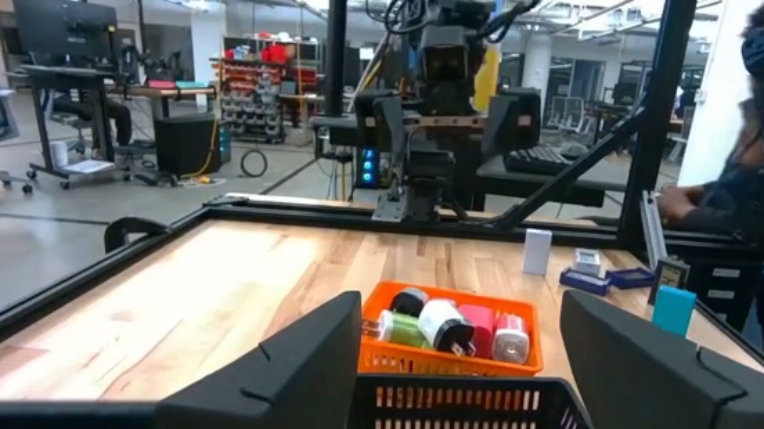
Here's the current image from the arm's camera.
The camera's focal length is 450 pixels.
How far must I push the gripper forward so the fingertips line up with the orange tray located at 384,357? about 0.188 m
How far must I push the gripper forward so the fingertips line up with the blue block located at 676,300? about 0.307 m
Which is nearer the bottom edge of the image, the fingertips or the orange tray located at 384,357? the orange tray located at 384,357
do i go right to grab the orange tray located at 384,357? no
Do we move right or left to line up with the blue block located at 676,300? right
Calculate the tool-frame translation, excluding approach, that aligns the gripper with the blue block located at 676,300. 0.247 m right and 0.170 m down
